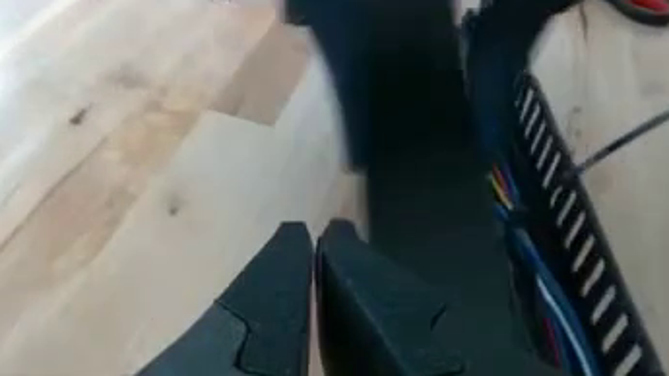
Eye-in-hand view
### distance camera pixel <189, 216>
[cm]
approximately 32.5 cm

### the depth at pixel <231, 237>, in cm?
approximately 31.9 cm

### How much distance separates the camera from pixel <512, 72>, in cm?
approximately 25.3 cm

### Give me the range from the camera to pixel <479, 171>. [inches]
approximately 9.7 in

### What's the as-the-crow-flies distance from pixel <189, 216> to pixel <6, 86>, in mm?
approximately 174 mm

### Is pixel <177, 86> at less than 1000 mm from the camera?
yes

